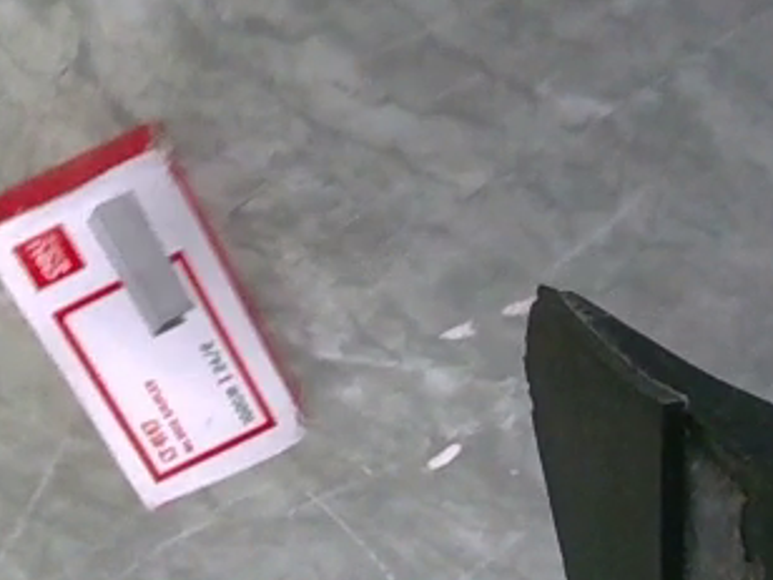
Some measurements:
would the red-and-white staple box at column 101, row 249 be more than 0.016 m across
yes

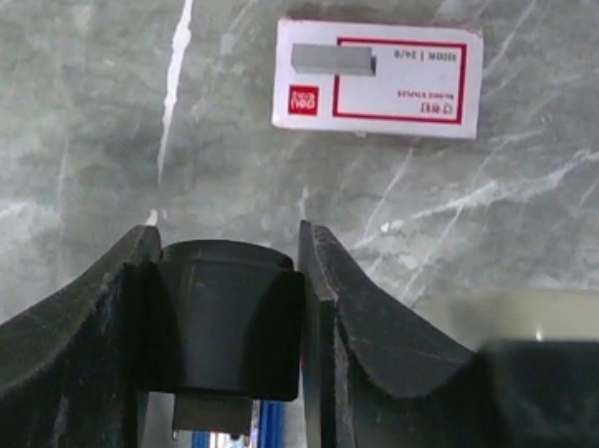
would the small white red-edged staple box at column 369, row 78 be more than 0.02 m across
yes

